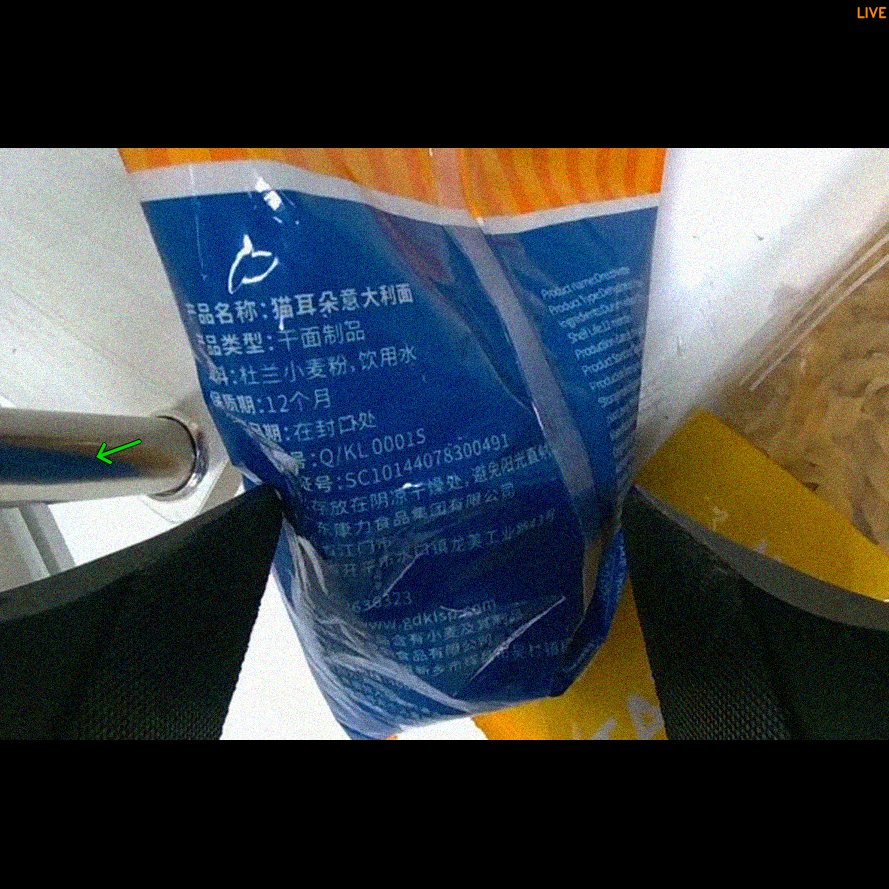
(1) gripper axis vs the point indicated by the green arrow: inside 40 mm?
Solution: Nope
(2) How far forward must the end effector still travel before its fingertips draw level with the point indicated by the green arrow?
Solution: 12 mm
